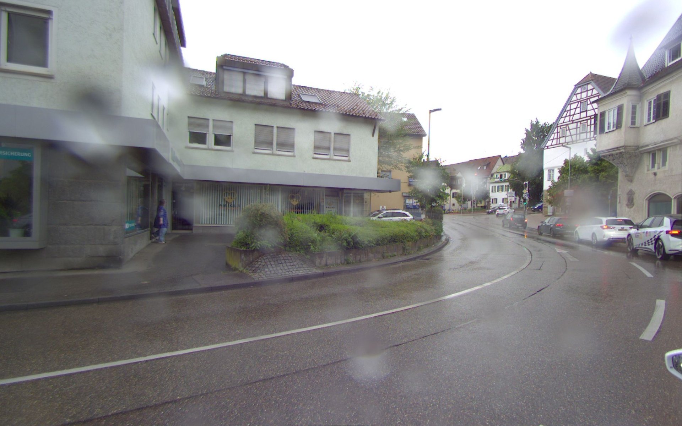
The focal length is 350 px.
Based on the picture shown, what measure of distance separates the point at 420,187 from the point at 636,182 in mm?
15427

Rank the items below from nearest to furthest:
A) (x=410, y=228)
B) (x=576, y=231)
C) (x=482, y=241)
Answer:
(x=410, y=228), (x=482, y=241), (x=576, y=231)

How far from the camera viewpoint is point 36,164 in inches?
310

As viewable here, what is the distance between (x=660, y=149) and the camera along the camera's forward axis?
21.0m

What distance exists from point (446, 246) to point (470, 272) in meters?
7.42

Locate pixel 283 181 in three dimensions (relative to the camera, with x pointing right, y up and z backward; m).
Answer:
(-3.13, 1.71, -18.35)

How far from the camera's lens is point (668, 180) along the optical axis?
20.0m

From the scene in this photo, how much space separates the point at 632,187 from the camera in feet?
75.8

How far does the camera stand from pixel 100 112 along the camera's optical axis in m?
8.02

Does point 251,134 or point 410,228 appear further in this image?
point 251,134

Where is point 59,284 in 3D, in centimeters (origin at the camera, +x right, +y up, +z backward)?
(-673, -158, -829)

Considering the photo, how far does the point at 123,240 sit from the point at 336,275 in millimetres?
5869

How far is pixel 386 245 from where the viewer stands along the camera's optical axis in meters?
13.0

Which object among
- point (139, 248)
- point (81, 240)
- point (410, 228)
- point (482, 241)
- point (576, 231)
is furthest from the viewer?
point (576, 231)

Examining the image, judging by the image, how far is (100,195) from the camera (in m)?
8.57

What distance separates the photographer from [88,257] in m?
8.50

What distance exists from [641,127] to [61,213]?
1150 inches

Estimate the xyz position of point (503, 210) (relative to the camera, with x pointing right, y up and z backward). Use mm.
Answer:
(24890, 804, -54511)

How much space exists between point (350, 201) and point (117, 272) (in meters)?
13.7

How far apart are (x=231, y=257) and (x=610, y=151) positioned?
25.9m

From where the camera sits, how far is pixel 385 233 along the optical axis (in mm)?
12914

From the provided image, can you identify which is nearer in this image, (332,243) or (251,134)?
(332,243)

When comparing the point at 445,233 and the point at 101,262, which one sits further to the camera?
the point at 445,233
